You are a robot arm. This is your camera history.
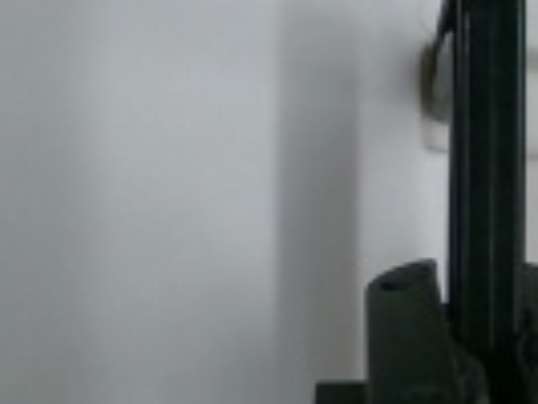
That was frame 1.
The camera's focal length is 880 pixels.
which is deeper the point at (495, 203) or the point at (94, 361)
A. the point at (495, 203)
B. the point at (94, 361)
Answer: B
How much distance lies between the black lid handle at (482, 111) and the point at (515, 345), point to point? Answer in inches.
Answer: 1.0 inches
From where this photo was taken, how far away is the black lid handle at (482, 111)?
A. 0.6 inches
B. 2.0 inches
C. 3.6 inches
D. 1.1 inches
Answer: C
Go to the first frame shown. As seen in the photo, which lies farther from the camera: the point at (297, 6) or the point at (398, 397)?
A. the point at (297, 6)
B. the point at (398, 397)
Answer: A
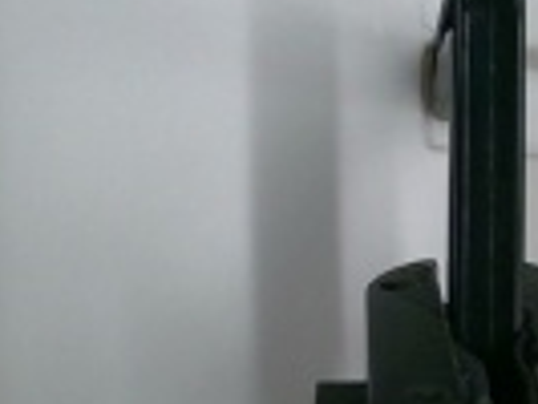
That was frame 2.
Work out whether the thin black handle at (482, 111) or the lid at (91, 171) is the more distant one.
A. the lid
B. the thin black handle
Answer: A
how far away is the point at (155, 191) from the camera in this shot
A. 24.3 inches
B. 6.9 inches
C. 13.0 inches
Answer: B
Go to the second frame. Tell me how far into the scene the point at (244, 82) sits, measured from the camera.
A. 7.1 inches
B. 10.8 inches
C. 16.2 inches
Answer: A
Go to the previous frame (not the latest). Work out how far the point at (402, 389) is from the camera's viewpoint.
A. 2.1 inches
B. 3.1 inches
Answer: B
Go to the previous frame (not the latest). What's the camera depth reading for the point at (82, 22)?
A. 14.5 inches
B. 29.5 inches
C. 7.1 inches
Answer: C
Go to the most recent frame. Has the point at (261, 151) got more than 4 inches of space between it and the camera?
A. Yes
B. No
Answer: A
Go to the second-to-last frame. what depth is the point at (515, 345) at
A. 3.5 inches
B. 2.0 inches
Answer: A
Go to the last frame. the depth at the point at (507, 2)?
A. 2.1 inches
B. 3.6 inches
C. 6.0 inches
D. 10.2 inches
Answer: B
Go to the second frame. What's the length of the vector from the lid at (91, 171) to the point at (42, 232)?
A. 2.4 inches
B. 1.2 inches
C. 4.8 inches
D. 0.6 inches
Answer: D
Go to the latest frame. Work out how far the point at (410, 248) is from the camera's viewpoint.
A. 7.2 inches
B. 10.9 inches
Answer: A
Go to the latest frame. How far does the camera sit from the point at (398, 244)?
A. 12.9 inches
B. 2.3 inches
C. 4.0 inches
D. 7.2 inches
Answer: D
